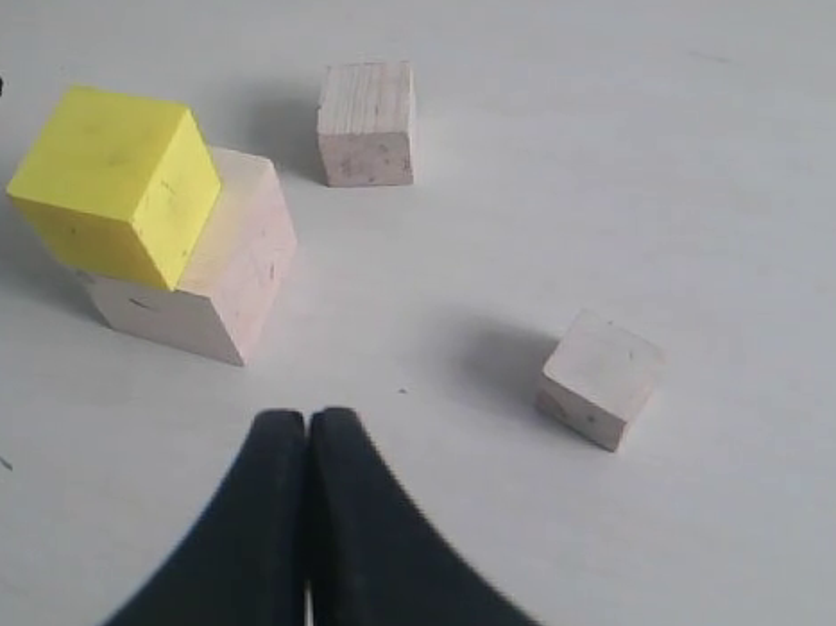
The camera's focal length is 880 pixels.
Operator: Suppose the picture is rotated 360 degrees. Which side of the gripper would the smallest cube located at column 604, row 371 then be on, right or left? Answer in JSON.
Robot: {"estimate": "right"}
Operator: After a horizontal mirror of the image, is the large cube located at column 213, row 317 found to the right or left of the smallest cube located at column 604, row 371? Answer in JSON.
Robot: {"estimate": "right"}
Operator: If the yellow cube located at column 113, row 185 is the target, is a leftward correction in the camera view the wrong move? Answer in JSON.
Robot: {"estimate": "no"}
